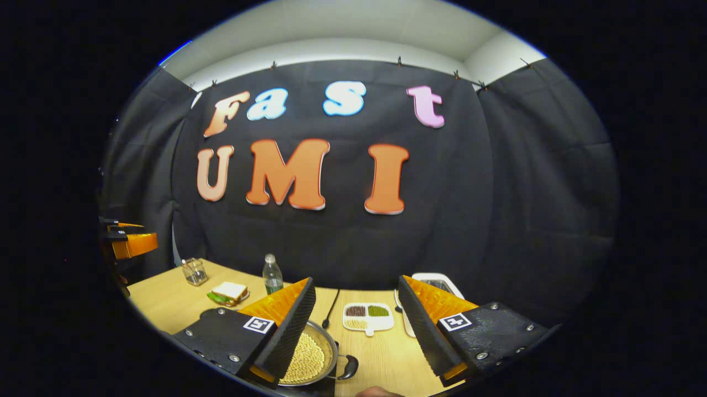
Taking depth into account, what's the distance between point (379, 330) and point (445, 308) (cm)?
44.9
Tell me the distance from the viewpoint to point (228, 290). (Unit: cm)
41.6
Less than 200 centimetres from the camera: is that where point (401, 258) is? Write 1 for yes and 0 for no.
1
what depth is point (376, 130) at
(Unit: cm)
61.3
